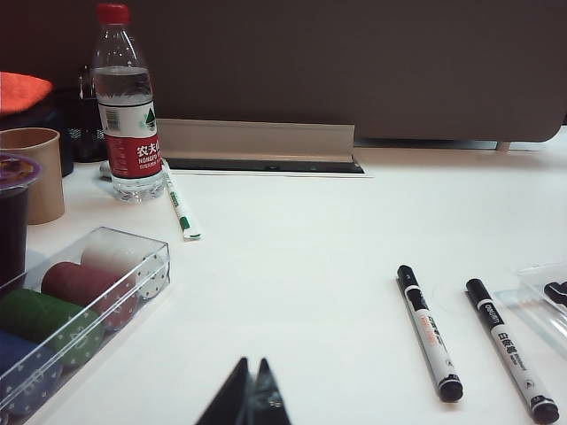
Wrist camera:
**Suppose the marker @ x=449, y=385 is dragged straight away from the green-and-white pen @ x=191, y=234. Which way does it move in the camera's view, left or right?**
Right

**If the black cap @ x=475, y=287 should be pushed away from the green-and-white pen @ x=191, y=234, do the fingers go on its right or left side in the camera image?**
Left

**If a depth cutoff kept only the closer of the marker @ x=449, y=385 and the green-and-white pen @ x=191, y=234, would the marker @ x=449, y=385 be kept?**
Yes

**If the two were slid sideways, each keeping its distance from the camera, until they overlapped in the picture, which of the marker @ x=449, y=385 or the green-and-white pen @ x=191, y=234 would be on top?**
The marker

